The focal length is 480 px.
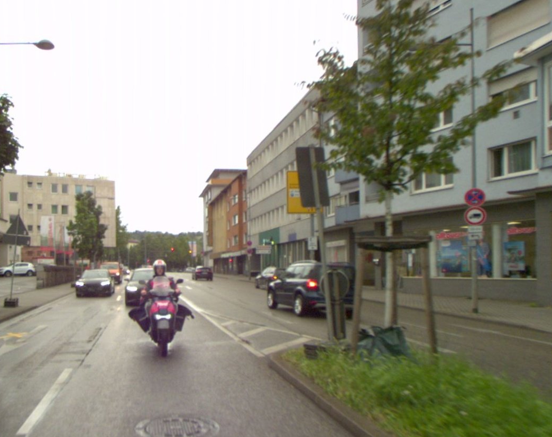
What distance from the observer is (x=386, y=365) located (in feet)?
18.8

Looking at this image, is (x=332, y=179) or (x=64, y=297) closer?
(x=332, y=179)

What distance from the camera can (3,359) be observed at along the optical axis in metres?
7.71

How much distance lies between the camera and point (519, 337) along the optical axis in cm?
1345

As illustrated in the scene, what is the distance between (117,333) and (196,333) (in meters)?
1.94

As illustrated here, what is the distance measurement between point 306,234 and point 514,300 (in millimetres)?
19559

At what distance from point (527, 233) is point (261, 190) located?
34949 millimetres

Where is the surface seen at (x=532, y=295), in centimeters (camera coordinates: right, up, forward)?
(935, -312, 2155)

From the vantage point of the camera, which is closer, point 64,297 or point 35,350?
point 35,350

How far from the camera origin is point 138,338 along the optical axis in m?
10.4

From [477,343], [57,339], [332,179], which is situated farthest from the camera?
[477,343]

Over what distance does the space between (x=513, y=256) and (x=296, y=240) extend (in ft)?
70.6

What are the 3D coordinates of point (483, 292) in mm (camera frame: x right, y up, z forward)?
(8250, -3291, 23189)

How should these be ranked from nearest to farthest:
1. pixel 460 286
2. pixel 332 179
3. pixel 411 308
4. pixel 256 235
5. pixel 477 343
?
pixel 332 179 < pixel 477 343 < pixel 411 308 < pixel 460 286 < pixel 256 235

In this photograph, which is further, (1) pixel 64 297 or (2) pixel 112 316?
(1) pixel 64 297

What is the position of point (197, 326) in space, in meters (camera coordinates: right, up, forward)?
(-2.25, -2.93, 12.85)

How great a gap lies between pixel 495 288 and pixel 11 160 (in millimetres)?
19719

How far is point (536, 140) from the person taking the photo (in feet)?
72.5

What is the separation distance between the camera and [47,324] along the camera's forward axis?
1257 cm

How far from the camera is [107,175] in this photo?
75.0 metres

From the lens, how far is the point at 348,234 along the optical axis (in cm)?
3339

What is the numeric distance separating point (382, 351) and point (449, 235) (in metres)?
25.5

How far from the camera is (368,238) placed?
110 feet
